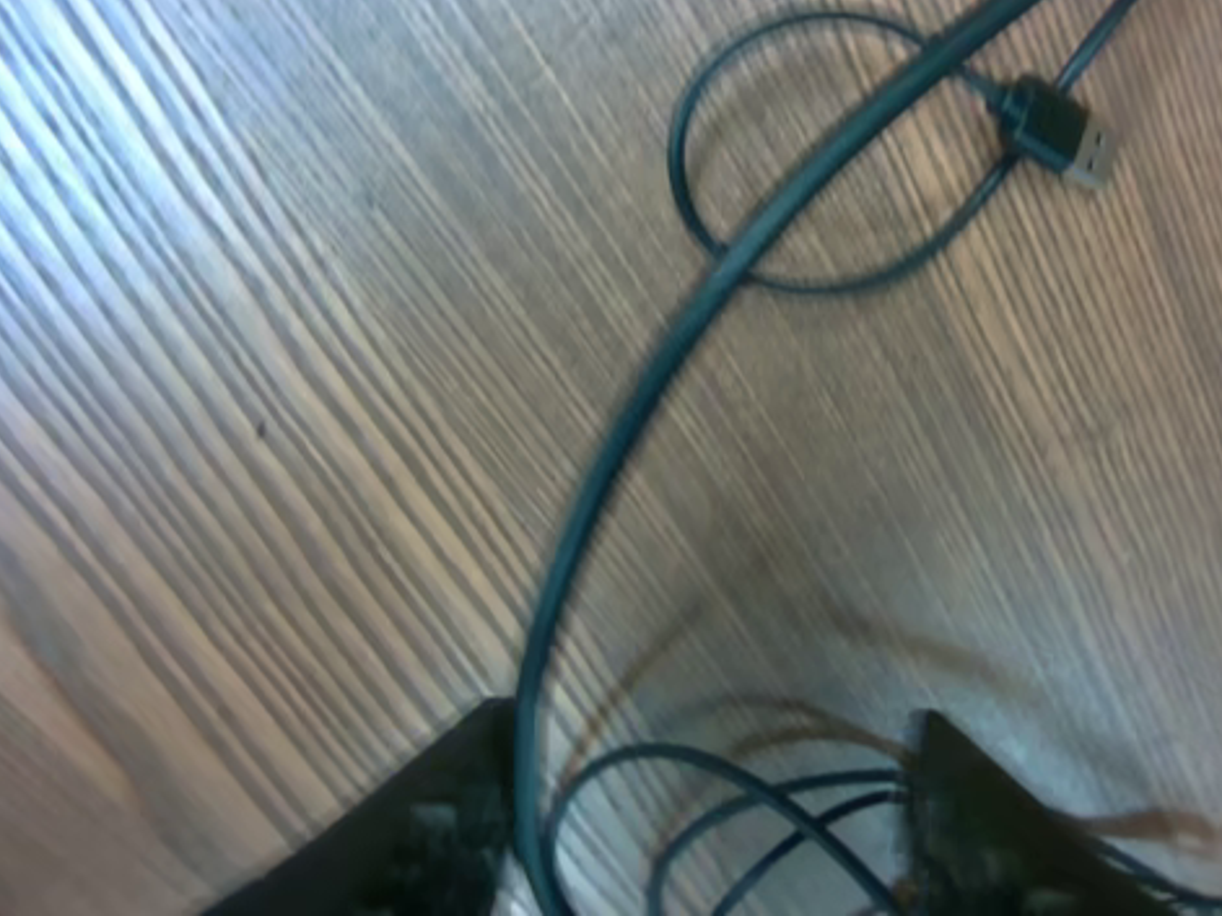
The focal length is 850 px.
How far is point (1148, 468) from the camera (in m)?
0.219
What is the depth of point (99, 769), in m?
0.237
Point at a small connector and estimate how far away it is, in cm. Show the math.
Location: (1052, 128)
Edges: (1038, 161), (1078, 101)
Size in the image = √((1078 - 1038)² + (161 - 101)²) = 72 px
True size ≈ 1.5 cm
Depth = focal length · true size / size in the image = 850 · 1.5 / 72 = 17.7 cm
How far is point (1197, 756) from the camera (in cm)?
25.4
